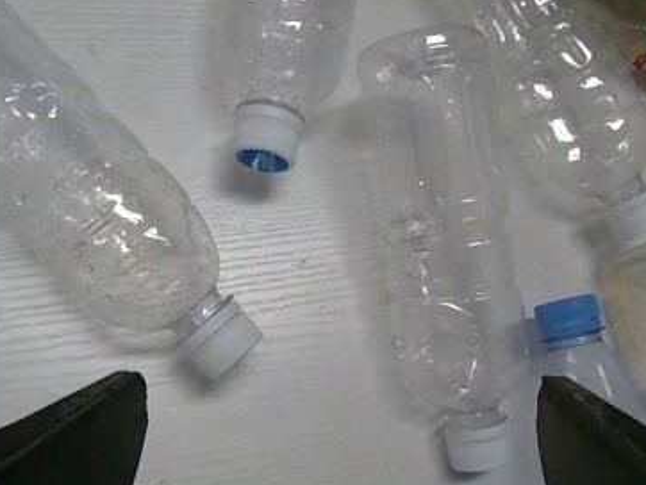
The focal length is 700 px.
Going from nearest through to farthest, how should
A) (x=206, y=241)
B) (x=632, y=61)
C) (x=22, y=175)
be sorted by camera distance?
(x=22, y=175) → (x=206, y=241) → (x=632, y=61)

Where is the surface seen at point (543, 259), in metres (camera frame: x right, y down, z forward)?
(0.127, 0.010, 0.397)

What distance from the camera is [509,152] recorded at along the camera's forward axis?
0.41m

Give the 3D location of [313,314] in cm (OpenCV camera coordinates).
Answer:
(-0.5, 3.6, 35.0)

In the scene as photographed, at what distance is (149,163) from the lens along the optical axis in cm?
29.7

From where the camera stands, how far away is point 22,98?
0.28 m

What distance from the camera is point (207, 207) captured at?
13.81 inches

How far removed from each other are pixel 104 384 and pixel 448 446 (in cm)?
24.2

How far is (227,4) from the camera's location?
382 mm

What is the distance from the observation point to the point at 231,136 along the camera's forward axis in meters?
0.36

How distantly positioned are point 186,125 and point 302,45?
0.07 m

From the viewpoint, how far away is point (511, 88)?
15.81 inches

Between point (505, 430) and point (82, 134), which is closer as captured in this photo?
point (82, 134)

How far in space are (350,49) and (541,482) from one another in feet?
0.85

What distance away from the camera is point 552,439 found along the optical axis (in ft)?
0.43

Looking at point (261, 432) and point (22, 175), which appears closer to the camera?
point (22, 175)

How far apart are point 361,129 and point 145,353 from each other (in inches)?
6.47

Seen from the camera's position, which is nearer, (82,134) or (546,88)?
(82,134)

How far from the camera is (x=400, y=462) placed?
34.2 centimetres

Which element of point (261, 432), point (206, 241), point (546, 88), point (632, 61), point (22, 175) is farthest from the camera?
point (632, 61)

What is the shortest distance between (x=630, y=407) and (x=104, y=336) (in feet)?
0.87

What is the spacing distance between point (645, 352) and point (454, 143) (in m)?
0.17

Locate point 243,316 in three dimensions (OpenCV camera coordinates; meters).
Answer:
(-0.033, 0.032, 0.297)
